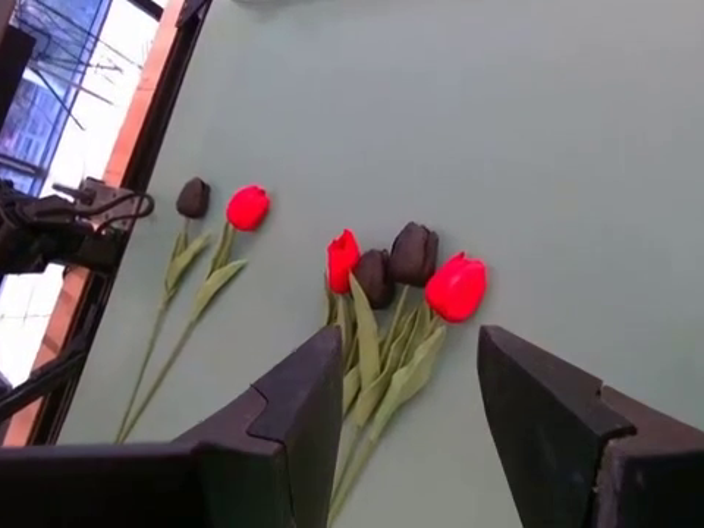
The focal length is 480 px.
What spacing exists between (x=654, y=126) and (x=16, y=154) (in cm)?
359.3

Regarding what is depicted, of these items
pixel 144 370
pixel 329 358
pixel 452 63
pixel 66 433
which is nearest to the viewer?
pixel 329 358

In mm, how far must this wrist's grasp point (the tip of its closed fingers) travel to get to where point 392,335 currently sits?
245

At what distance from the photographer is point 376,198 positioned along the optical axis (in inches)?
15.99

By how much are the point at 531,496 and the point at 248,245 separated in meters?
0.44

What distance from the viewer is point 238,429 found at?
0.06 meters

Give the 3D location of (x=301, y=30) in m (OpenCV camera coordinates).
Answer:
(-0.056, -0.259, 0.529)

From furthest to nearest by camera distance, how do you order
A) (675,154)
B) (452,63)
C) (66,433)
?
(66,433) → (452,63) → (675,154)

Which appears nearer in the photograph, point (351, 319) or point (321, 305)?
point (351, 319)

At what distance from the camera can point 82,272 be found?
0.69 metres

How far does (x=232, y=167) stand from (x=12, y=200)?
249mm

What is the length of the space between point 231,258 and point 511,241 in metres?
0.30

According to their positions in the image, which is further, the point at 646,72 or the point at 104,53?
the point at 104,53

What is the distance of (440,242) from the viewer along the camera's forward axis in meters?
0.36

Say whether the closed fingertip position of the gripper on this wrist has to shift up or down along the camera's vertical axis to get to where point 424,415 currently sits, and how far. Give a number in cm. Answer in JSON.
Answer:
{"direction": "down", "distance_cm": 8.9}

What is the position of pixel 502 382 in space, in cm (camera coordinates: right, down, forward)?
(2.9, 2.3, 8.9)

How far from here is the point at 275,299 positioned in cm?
45.1

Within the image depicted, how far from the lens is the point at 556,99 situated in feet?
1.08

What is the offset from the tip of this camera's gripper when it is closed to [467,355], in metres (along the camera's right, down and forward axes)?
(0.063, 0.045, 0.216)

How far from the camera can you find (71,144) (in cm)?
300.7

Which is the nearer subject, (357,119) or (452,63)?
(452,63)

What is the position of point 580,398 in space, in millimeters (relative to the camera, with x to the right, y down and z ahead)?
(34, 20, 69)

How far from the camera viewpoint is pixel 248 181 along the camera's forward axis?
516mm

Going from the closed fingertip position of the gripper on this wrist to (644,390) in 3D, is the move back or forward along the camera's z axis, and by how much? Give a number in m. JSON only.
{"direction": "forward", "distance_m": 0.149}

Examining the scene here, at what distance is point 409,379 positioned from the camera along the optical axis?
0.33 m

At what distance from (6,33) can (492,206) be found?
2.946 ft

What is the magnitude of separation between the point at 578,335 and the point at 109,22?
3369mm
